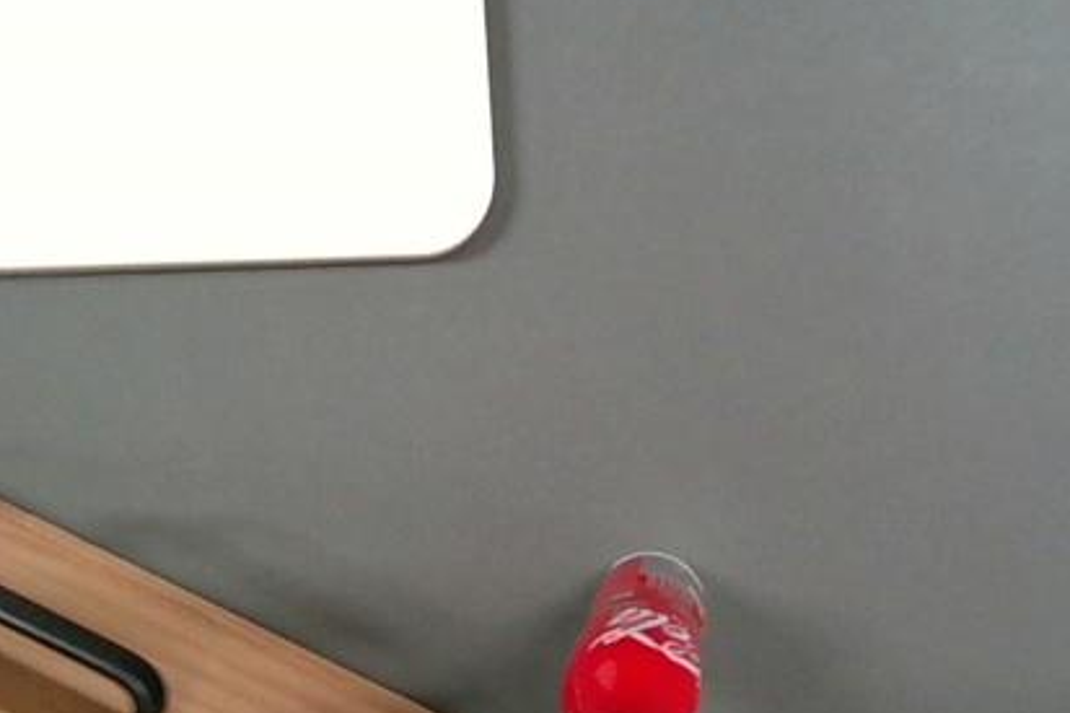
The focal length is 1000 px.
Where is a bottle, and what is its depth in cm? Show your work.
Location: (633, 688)
Endpoints: (563, 694), (697, 700)
Size in pixels = sqrt((697 - 563)^2 + (700 - 694)^2) = 134 px
Real size: about 4.7 cm
Distance from the camera = focal length * real size / size in pixels = 1000 * 4.7 / 134 = 35.1 cm
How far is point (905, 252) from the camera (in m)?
0.438
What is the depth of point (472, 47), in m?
0.425
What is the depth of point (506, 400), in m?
0.454
